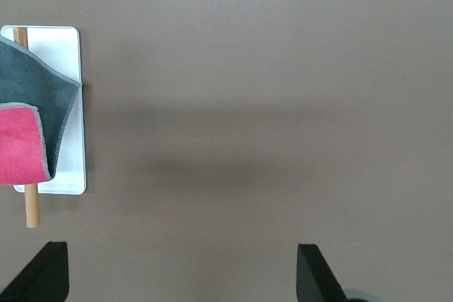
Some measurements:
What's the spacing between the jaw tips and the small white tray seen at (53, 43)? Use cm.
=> 44 cm
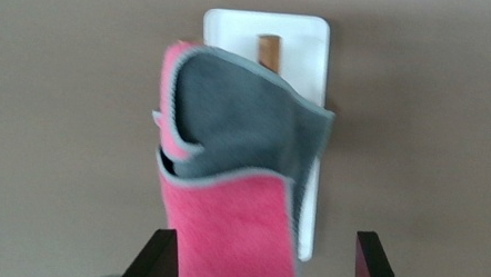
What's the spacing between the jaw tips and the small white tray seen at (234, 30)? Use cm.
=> 24 cm
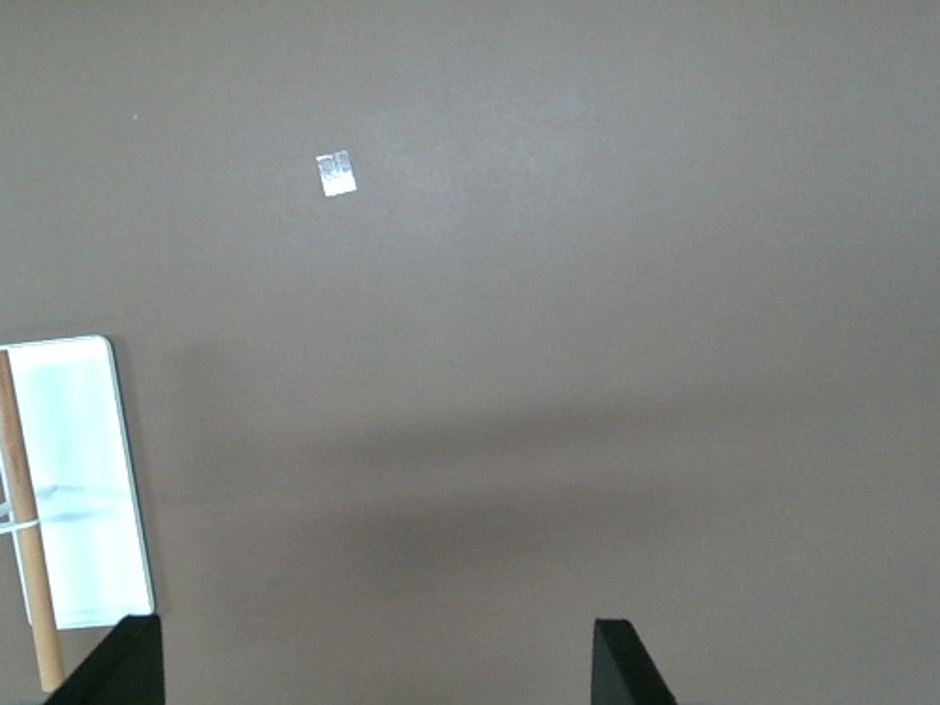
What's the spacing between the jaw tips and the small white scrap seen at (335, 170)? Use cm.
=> 45 cm
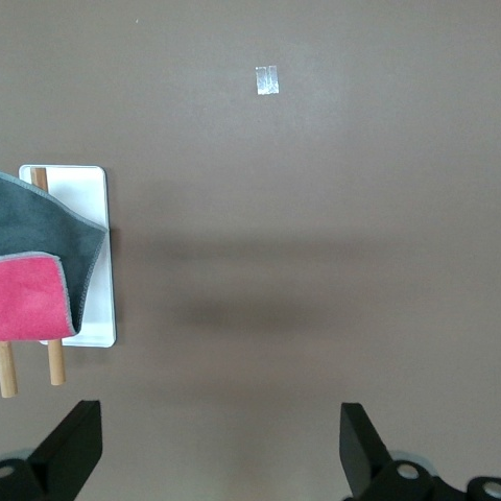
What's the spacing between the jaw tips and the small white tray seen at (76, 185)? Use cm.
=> 42 cm
